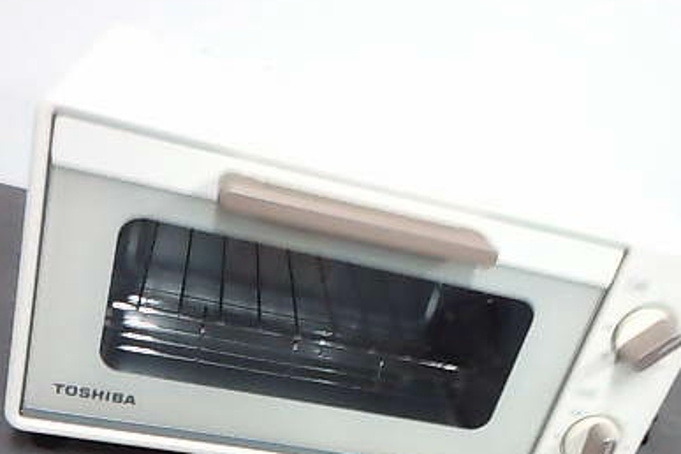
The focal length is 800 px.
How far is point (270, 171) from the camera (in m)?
0.370
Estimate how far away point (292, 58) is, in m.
0.735
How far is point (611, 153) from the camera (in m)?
0.805
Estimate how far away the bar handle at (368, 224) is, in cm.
37.6
